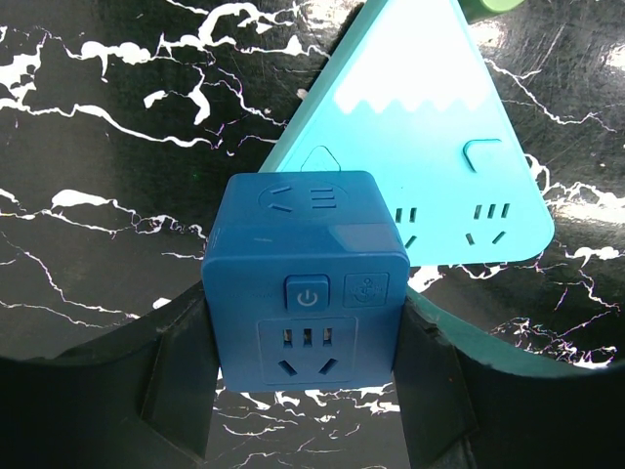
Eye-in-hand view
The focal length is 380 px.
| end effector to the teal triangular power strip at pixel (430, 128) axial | 5 centimetres. |
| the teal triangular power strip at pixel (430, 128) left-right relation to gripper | Right. |
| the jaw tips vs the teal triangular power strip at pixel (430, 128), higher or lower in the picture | Lower. |
